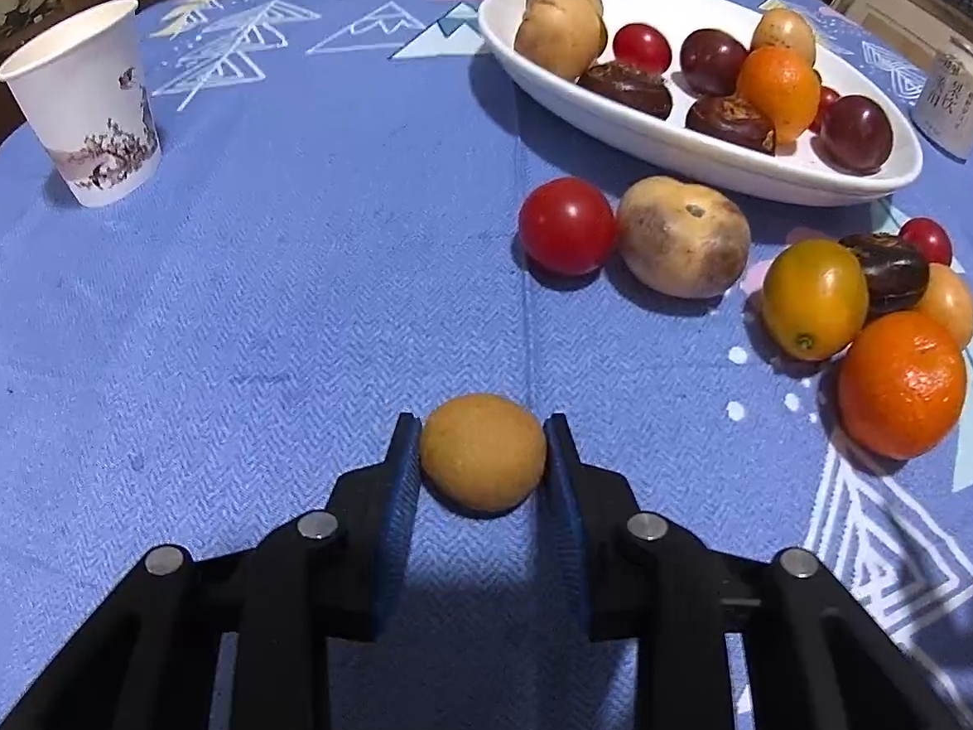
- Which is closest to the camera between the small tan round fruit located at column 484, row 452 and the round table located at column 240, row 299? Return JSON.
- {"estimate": "small tan round fruit"}
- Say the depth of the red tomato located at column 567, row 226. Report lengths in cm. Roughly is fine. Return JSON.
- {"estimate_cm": 15}
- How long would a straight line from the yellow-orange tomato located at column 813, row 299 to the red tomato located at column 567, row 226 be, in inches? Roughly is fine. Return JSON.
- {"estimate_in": 3}
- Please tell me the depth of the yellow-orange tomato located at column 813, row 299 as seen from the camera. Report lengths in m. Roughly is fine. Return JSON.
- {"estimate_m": 0.13}
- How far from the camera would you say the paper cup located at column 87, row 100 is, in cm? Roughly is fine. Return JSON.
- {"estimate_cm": 15}
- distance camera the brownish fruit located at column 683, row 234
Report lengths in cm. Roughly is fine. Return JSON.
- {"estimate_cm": 14}
